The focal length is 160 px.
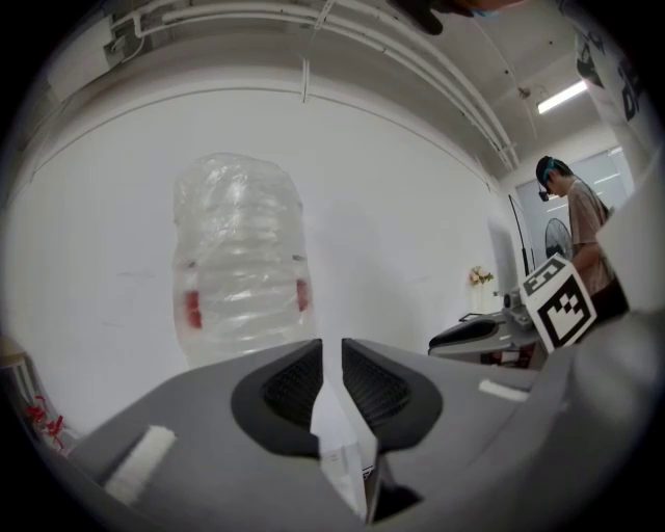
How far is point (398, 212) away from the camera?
25.67 inches

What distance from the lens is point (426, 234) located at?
70.6cm

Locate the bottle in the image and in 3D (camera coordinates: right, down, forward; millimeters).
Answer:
[241,261], at (-123, -4, 189)

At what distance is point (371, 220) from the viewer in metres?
0.59

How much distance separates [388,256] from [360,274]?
15.1 cm

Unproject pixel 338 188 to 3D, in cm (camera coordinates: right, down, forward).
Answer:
(1.3, -28.8, 55.5)

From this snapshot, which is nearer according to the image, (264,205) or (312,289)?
(264,205)

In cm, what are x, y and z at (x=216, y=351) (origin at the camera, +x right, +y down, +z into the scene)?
(-15.7, 11.6, 16.3)

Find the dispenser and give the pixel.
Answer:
(342, 452)

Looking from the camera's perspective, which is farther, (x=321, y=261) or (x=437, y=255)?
(x=437, y=255)

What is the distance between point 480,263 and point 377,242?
3.338 feet

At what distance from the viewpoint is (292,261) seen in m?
0.25

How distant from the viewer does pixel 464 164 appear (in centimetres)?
119.0

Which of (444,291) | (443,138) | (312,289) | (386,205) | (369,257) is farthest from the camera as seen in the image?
(443,138)

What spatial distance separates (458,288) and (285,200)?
3.250 feet

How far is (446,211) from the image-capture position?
823 millimetres

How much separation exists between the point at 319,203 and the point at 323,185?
79 millimetres

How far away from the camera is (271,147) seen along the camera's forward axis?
18.92 inches

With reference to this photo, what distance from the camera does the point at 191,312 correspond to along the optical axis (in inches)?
6.67
